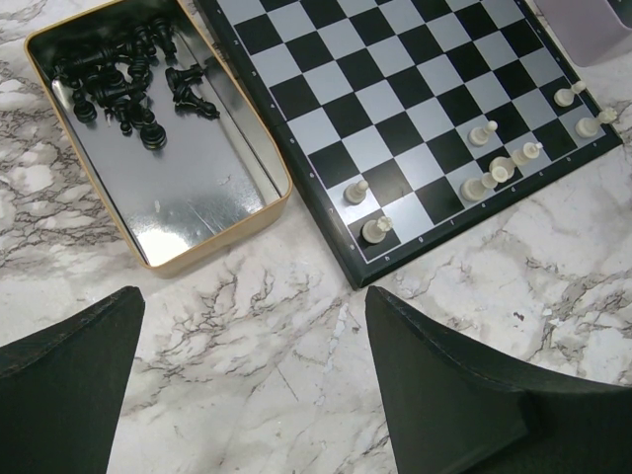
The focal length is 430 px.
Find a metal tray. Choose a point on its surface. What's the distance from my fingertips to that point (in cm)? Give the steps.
Where the fingertips would meet: at (252, 296), depth ≈ 14.9 cm
Metal tray: at (195, 193), depth ≈ 33.1 cm
Ahead = object depth − fingertip depth = 33.1 − 14.9 = 18.2 cm
Right of the fingertips ≈ -5.4 cm
Down from the fingertips ≈ -5.7 cm
Straight-line distance = √(ahead² + right² + down²) = √(18.2² + (-5.4)² + (-5.7)²) = 19.8 cm
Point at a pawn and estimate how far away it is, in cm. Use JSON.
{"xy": [564, 96], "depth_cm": 36.9}
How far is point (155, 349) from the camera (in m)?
0.306
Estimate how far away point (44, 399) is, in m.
0.084
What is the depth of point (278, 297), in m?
0.324
